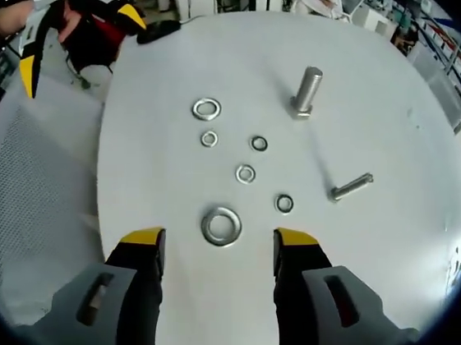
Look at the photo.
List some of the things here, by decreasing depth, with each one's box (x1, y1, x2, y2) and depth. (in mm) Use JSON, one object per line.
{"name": "silver metal washer", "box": [201, 131, 218, 148], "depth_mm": 185}
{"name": "silver metal washer", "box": [250, 136, 268, 152], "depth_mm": 179}
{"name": "silver metal bolt", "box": [291, 67, 323, 117], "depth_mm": 170}
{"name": "silver metal washer", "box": [236, 164, 256, 184], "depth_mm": 166}
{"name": "silver metal washer", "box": [274, 194, 294, 214], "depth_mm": 148}
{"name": "silver metal washer", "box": [201, 207, 242, 246], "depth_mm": 146}
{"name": "silver metal bolt", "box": [330, 173, 374, 202], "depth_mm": 137}

